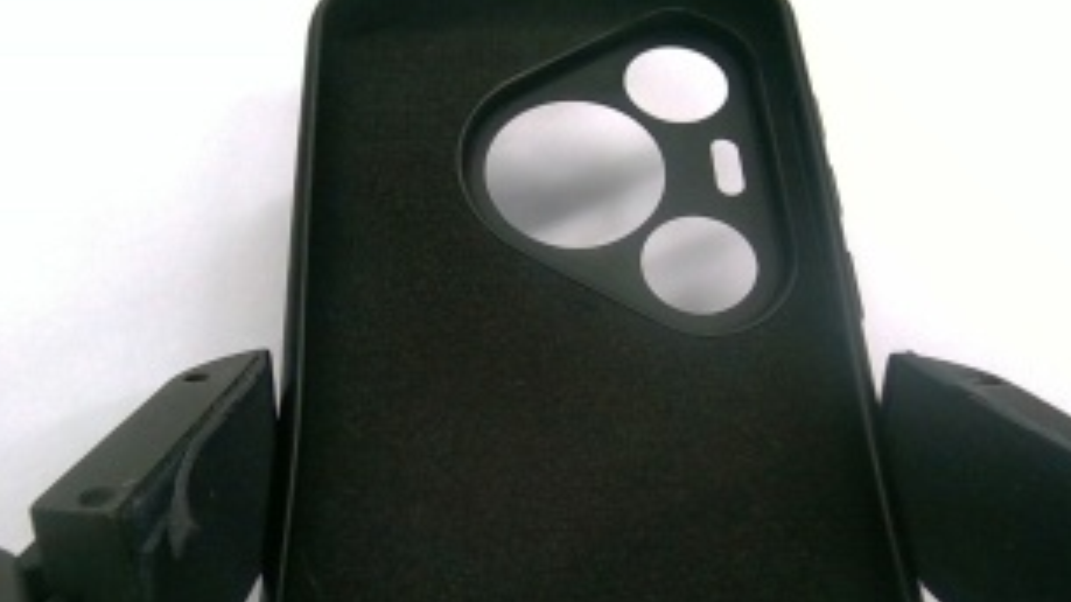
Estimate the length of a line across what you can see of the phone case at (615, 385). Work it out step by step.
Actual span ≈ 7.0 cm
Opposite edges: (288, 385), (869, 385)
Span in the image = 869 - 288 = 581 px
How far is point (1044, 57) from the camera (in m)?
0.177
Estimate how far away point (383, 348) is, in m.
0.093
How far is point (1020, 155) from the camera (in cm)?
16.2
